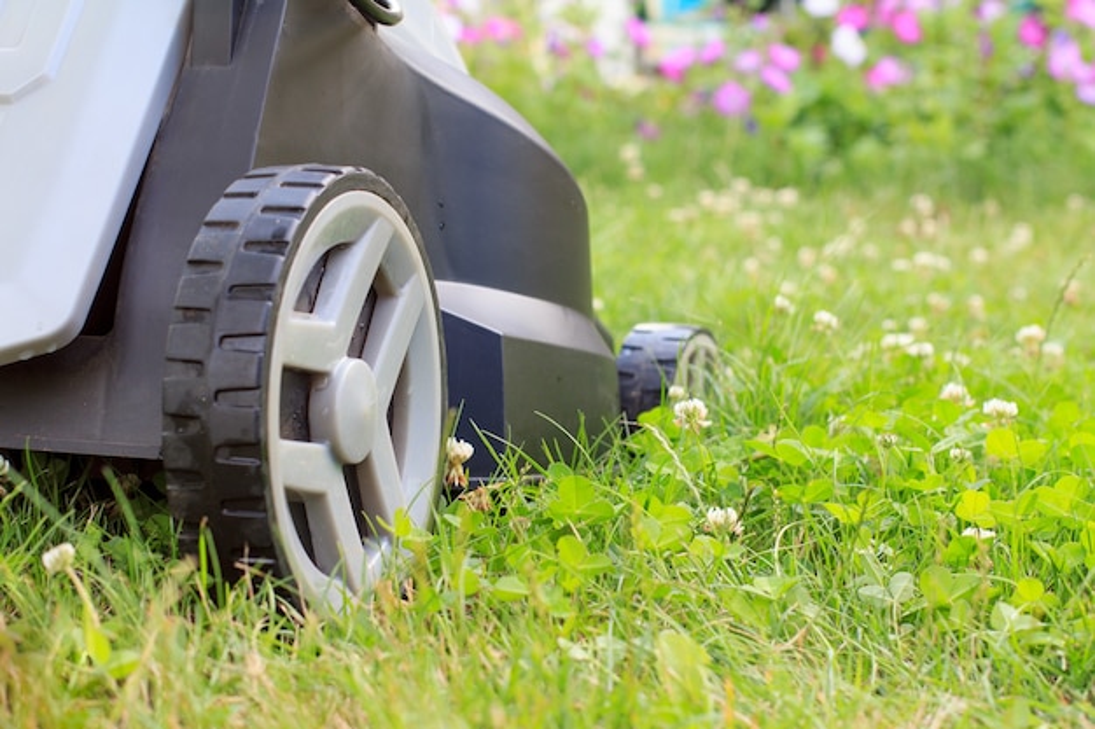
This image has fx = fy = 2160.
Compute the depth of the black rubber tire at (244, 359) in camera coordinates. In centimeters, please. Format: JSON

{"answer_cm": 85.6}

Does the gap between the lens and the mower rear wheel at (303, 380) exceed 200 cm? Format: JSON

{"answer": false}

I need to know: is the wheel hub cap over 40 cm from the camera? Format: JSON

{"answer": true}

